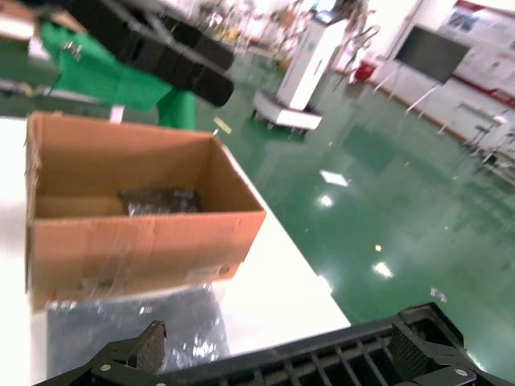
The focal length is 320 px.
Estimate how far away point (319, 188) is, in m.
2.624
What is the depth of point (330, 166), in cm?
308.1
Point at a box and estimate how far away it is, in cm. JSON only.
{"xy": [137, 221], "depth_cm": 38.1}
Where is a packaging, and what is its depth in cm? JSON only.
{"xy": [137, 322], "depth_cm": 44.8}
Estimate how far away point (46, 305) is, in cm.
40.6
